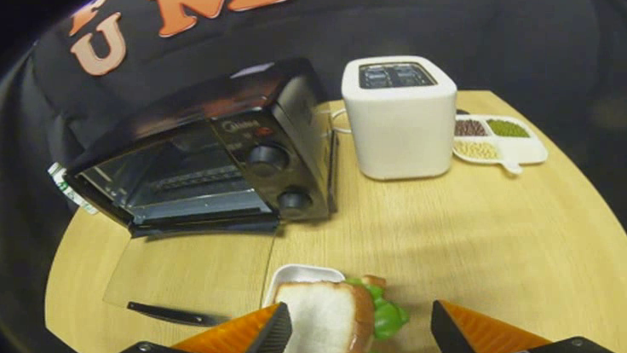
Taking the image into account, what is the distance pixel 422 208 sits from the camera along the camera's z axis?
30.5cm

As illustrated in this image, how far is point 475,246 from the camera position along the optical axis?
25.1 centimetres

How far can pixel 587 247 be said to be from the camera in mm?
193

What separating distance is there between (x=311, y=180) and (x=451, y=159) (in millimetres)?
205

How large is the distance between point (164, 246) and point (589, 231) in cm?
61.2

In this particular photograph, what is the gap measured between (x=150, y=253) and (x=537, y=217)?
0.577 metres

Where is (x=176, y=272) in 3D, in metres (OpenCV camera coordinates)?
(-0.211, 0.152, 0.359)

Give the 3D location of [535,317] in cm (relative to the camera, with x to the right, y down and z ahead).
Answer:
(21.5, 15.4, 17.4)

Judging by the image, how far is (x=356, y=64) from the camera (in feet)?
1.170

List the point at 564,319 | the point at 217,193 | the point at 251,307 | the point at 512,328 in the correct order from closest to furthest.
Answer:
the point at 512,328, the point at 564,319, the point at 251,307, the point at 217,193

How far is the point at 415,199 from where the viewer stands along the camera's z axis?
0.318 m

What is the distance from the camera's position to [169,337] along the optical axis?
0.283 m

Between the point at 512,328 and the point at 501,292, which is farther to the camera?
the point at 501,292

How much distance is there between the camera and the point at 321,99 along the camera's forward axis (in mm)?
389

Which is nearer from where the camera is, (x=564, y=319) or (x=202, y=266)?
(x=564, y=319)

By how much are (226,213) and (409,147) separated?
250mm

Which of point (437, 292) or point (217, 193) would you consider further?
point (217, 193)

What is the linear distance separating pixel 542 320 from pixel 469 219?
0.514 feet

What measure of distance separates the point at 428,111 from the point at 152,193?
18.48 inches

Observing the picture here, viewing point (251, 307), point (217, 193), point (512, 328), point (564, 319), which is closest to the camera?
point (512, 328)

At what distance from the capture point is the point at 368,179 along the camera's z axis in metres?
0.362

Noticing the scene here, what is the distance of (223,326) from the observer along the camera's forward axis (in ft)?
0.359

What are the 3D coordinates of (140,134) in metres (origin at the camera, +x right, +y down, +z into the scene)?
(-0.192, -0.060, 0.263)
